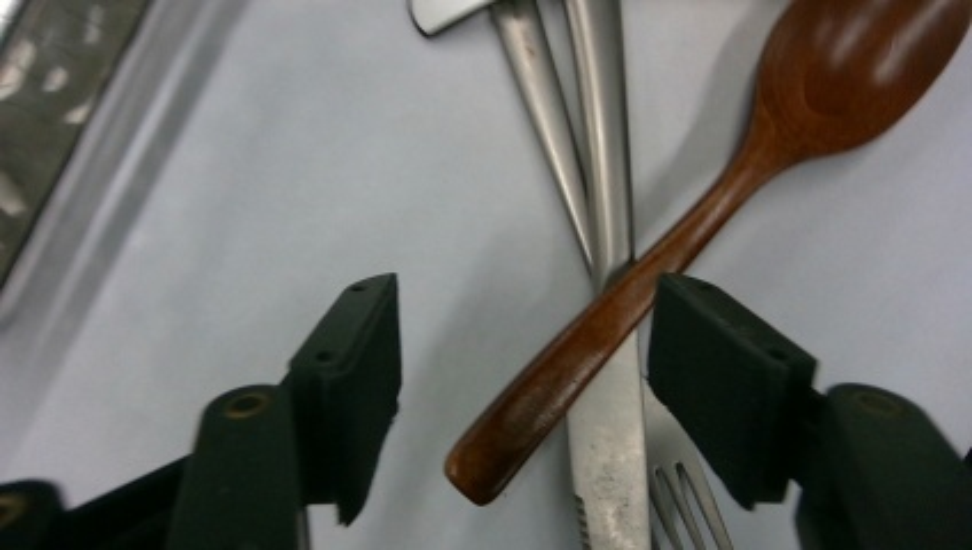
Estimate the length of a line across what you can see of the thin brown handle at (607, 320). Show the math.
Real size ≈ 12.2 cm
Edges: (458, 489), (773, 135)
Size in the image = √((773 − 458)² + (489 − 135)²) = 474 px
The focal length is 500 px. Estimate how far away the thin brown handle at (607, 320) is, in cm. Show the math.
Depth = focal length × real size / size in the image = 500 × 12.2 / 474 = 12.9 cm
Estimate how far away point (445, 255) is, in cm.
14.3
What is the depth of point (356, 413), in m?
0.071
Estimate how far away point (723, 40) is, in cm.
13.9
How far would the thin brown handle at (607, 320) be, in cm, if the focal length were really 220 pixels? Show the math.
Depth = focal length × real size / size in the image = 220 × 12.2 / 474 = 5.7 cm
